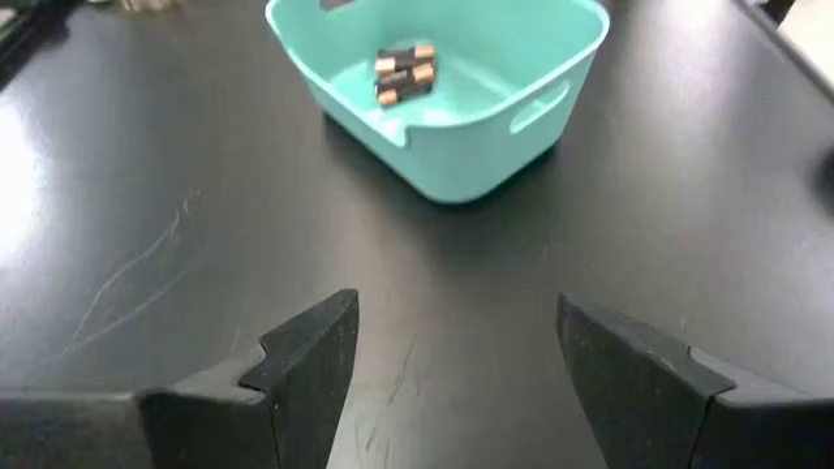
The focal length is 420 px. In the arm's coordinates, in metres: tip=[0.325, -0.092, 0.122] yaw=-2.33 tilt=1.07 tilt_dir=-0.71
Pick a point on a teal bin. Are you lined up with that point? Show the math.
Teal bin: at (461, 136)
Where the gripper would land if it went straight down: (466, 449)
Offset right in the image ≈ 0.008 m
Offset up in the image ≈ 0.136 m
Image right, in the arm's axes = (cos(yaw), sin(yaw)) = (cos(-2.33), sin(-2.33)) = (-0.688, -0.725)
Image up, in the arm's axes = (-sin(yaw), cos(yaw)) = (0.725, -0.688)
Move = offset right × image right + offset up × image up = 0.008 × (-0.688, -0.725) + 0.136 × (0.725, -0.688) = (0.093, -0.099) m
Target = tip + move = (0.325, -0.092) + (0.093, -0.099) = (0.418, -0.191) m
Distance to move = √(0.093² + (-0.099)²) = 0.136 m
Lined up (within 0.02 m)? 0.136 ≥ 0.02, so no
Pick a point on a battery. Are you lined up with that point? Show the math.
Battery: at (395, 59)
Where the gripper would land if it went straight down: (466, 449)
Offset right in the image ≈ -0.042 m
Offset up in the image ≈ 0.328 m
Image right, in the arm's axes = (cos(yaw), sin(yaw)) = (cos(-2.33), sin(-2.33)) = (-0.688, -0.725)
Image up, in the arm's axes = (-sin(yaw), cos(yaw)) = (0.725, -0.688)
Move = offset right × image right + offset up × image up = -0.042 × (-0.688, -0.725) + 0.328 × (0.725, -0.688) = (0.267, -0.195) m
Target = tip + move = (0.325, -0.092) + (0.267, -0.195) = (0.592, -0.287) m
Distance to move = √(0.267² + (-0.195)²) = 0.331 m
Lined up (within 0.02 m)? 0.331 ≥ 0.02, so no
